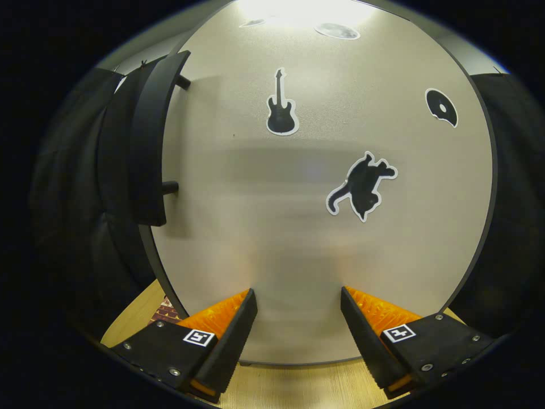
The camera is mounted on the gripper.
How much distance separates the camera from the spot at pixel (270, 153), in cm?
10.8 cm
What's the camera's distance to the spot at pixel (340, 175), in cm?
10.6 cm
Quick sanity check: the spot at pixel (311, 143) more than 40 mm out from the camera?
Yes
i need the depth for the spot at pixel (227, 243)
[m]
0.121 m
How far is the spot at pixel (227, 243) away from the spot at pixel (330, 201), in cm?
7.7 cm
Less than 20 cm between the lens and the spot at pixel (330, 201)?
Yes
